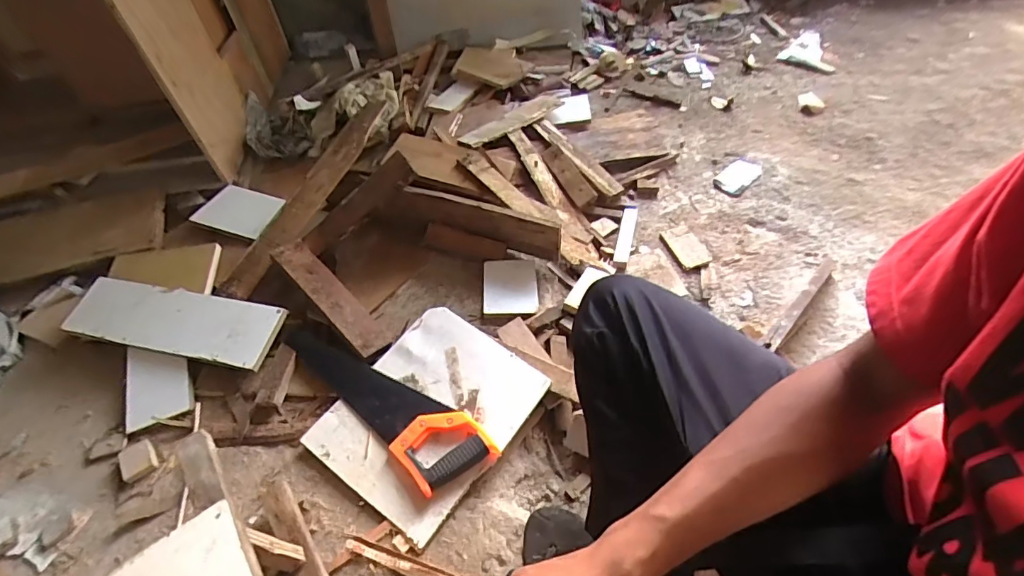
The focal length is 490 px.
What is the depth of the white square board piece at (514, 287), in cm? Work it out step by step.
Opposite edges: (482, 287), (538, 287)
True span ≈ 10.6 cm
Apparent span = 538 - 482 = 56 px
Distance from the camera = focal length · true span / apparent span = 490 · 10.6 / 56 = 92.8 cm
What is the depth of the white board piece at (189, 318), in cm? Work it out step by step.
Opposite edges: (75, 306), (273, 341)
True span ≈ 36.7 cm
Apparent span = √((273 - 75)² + (341 - 306)²) = 201 px
Distance from the camera = focal length · true span / apparent span = 490 · 36.7 / 201 = 89.5 cm
